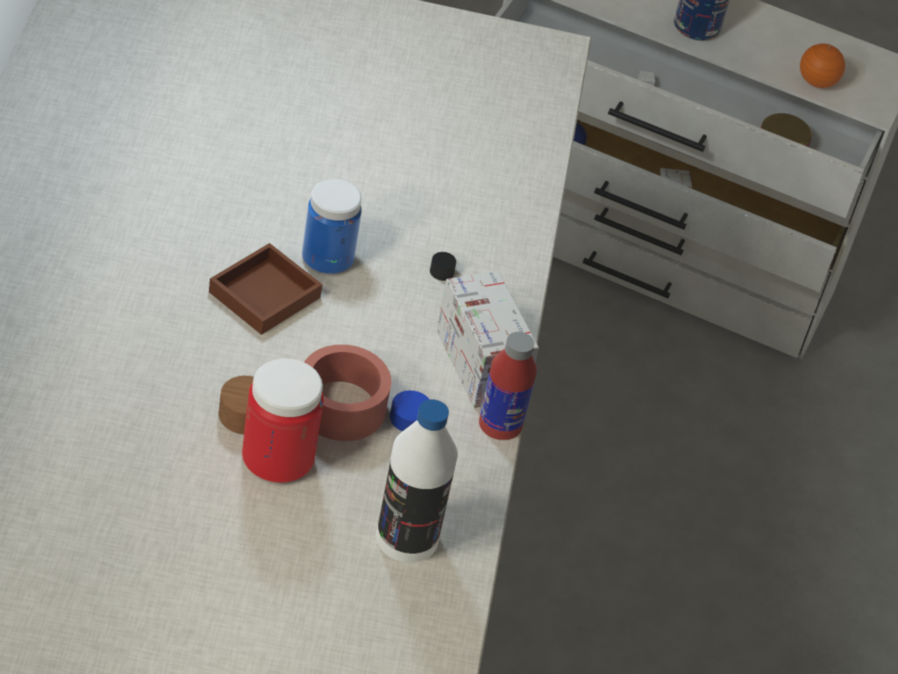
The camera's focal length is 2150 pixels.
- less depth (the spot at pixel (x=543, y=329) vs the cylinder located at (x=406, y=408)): The cylinder located at (x=406, y=408).
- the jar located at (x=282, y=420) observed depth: 2.2 m.
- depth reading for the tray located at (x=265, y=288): 2.5 m.
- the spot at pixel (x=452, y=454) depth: 2.1 m.
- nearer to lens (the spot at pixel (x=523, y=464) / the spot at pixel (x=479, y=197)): The spot at pixel (x=479, y=197).
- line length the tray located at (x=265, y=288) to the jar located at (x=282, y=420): 0.3 m.
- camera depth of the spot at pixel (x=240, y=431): 2.3 m.
